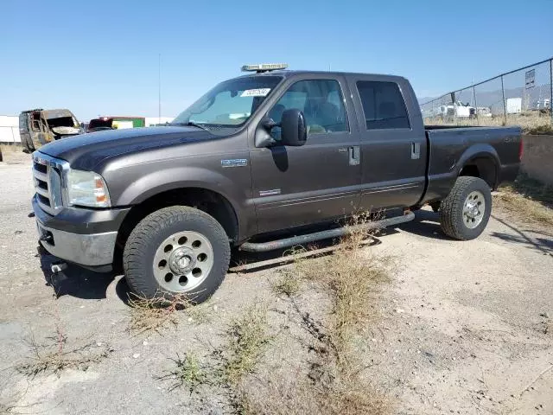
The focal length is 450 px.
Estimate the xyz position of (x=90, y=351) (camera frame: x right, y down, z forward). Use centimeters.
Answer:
(-127, 98, 304)

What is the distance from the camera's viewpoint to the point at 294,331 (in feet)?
10.8

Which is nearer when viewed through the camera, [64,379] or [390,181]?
[64,379]

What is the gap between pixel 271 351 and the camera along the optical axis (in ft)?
9.79

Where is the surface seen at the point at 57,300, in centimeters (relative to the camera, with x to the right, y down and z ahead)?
(-191, 81, 388)

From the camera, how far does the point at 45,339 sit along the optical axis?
3.21 meters

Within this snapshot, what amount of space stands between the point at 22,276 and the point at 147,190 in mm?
2056

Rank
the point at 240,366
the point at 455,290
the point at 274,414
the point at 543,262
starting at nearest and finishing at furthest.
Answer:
the point at 274,414 → the point at 240,366 → the point at 455,290 → the point at 543,262

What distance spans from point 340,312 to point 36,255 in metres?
3.39

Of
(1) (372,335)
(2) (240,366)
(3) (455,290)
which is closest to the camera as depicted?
(2) (240,366)

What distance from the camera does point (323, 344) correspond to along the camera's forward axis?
10.1 feet

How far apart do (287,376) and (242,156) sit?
1.84 meters

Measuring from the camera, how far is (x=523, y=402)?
2.55 metres

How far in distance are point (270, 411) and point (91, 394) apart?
1068 millimetres

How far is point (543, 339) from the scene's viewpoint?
128 inches

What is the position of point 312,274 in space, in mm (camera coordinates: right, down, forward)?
(343, 641, 4270)

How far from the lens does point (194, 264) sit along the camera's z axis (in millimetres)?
3629

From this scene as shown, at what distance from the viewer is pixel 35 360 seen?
2.90 meters

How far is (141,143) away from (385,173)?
102 inches

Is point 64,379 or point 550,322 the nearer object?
point 64,379

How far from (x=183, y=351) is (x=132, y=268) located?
764 millimetres

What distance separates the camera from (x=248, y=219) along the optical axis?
12.8ft

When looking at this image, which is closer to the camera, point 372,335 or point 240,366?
point 240,366
